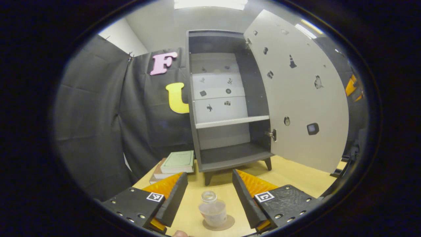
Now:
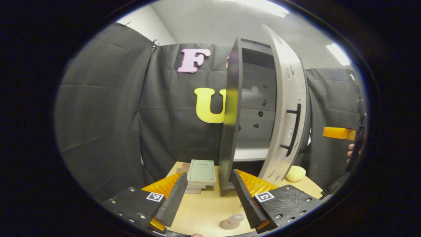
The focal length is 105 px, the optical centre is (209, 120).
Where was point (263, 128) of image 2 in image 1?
[235, 104]
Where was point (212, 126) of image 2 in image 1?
[186, 116]
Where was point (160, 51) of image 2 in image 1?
[135, 60]
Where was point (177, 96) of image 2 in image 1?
[151, 95]
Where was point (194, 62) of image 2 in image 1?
[164, 64]
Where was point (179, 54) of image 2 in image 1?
[150, 60]
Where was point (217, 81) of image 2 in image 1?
[185, 75]
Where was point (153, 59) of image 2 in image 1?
[129, 68]
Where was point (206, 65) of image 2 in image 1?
[174, 65]
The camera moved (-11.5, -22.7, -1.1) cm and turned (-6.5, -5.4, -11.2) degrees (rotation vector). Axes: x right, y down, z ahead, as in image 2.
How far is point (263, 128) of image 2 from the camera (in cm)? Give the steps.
Match in image 1: (235, 104)
Lens distortion: too large to triangulate
Depth ≈ 70.4 cm
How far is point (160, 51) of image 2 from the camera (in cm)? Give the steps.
Match in image 1: (135, 60)
Lens distortion: too large to triangulate
Depth ≈ 84.7 cm
